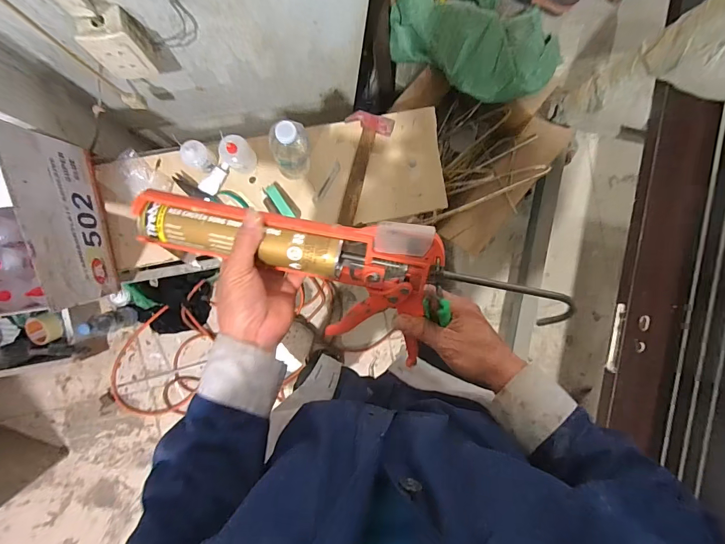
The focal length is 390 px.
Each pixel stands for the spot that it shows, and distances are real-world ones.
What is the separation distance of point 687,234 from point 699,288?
0.127 meters

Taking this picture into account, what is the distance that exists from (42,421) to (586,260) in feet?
6.268

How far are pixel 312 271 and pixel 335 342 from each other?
94.5cm

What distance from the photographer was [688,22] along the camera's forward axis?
692 millimetres

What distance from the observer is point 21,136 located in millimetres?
551

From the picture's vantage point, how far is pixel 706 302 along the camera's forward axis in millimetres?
887

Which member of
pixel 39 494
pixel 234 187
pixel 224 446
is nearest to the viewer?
pixel 224 446

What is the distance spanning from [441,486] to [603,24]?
5.270 feet

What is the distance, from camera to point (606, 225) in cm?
137.7

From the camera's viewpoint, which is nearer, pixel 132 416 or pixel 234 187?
pixel 234 187

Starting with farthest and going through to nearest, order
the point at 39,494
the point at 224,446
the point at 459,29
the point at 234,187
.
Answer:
the point at 39,494, the point at 459,29, the point at 234,187, the point at 224,446

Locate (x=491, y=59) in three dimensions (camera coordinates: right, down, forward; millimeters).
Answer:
(314, -518, 944)

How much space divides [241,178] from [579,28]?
1264mm

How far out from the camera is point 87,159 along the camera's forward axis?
721 mm

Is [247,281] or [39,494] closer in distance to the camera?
[247,281]

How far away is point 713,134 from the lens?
87.2 cm

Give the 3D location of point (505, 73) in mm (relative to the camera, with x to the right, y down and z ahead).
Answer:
(351, -488, 952)

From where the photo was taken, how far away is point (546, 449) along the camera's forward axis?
363mm

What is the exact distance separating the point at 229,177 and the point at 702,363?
1.136m

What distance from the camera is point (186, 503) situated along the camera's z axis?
312 millimetres

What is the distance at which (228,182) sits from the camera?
2.537 ft

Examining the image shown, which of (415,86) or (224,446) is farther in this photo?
(415,86)

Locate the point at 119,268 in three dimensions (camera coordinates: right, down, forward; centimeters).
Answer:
(-48.1, -0.6, 76.8)
